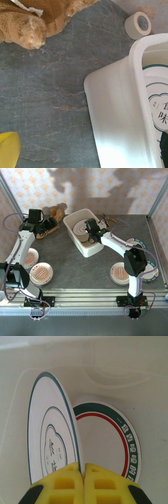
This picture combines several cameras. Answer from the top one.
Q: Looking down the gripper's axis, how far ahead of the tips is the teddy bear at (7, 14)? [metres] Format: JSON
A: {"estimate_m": 0.151}
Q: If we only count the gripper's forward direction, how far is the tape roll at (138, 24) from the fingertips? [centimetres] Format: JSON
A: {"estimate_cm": 38.2}
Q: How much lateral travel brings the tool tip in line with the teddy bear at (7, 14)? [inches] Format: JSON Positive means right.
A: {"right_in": -4.2}
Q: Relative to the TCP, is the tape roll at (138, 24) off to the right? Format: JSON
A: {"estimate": true}
